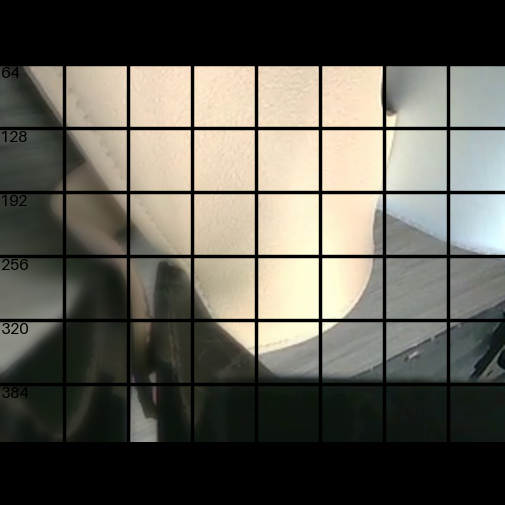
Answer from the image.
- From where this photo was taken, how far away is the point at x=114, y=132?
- 10.3 cm
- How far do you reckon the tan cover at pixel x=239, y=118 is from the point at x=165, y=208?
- 2.0 cm
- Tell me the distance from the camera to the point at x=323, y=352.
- 26.9 cm
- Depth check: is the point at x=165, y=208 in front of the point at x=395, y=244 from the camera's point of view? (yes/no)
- yes
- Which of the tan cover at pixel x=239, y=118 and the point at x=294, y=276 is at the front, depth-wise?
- the tan cover at pixel x=239, y=118
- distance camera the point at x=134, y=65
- 9.7 cm
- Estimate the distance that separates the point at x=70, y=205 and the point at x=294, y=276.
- 5.1 cm
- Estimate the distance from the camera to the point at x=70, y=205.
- 12.3 cm
